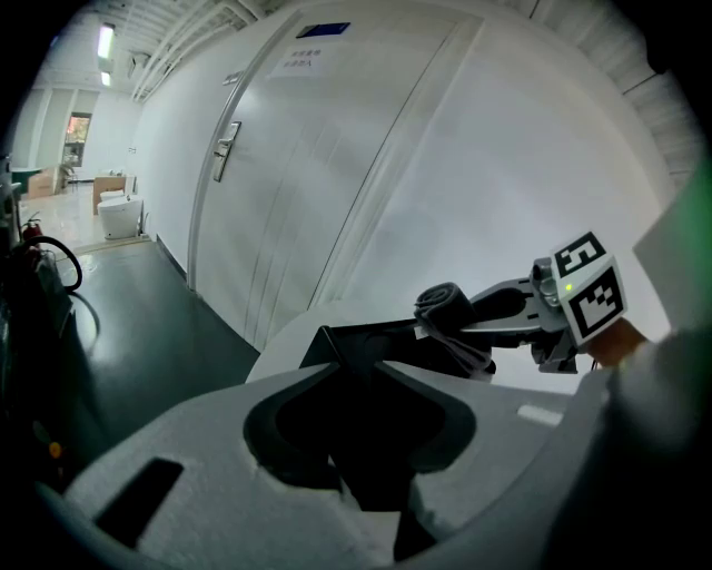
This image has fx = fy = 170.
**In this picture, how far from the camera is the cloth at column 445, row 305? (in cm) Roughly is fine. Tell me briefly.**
The distance between the lens and the cloth at column 445, row 305 is 18 centimetres.

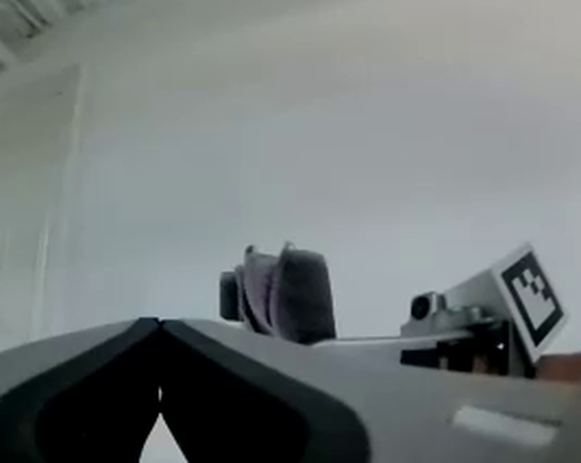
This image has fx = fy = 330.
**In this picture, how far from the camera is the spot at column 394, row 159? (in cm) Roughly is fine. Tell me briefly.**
The distance between the lens and the spot at column 394, row 159 is 89 centimetres.

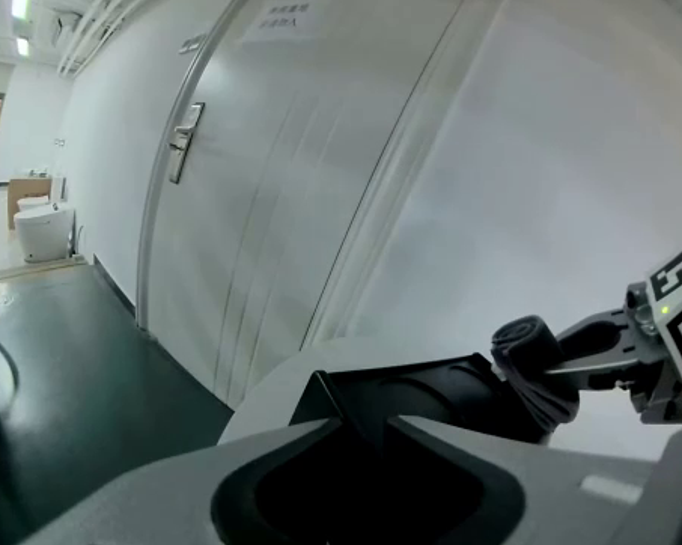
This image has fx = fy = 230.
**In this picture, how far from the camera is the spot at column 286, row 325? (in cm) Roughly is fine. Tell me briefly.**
The distance between the lens and the spot at column 286, row 325 is 69 centimetres.

